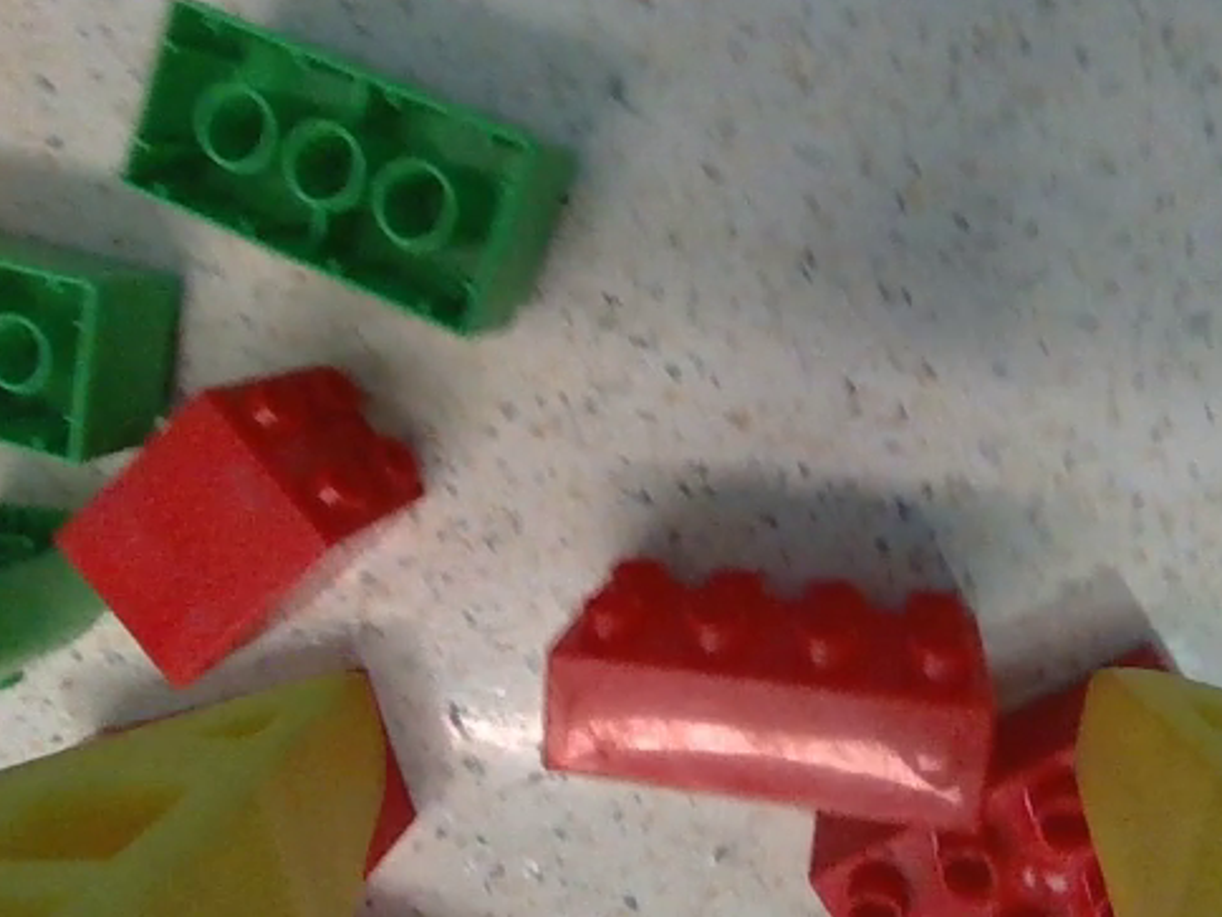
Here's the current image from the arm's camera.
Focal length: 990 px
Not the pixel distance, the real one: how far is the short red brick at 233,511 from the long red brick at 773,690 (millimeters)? ~85 millimeters.
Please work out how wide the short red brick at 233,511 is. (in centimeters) ~3.1 centimeters.
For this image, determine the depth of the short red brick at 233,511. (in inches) ~5.9 inches.
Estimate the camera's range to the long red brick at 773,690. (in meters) ~0.138 meters.
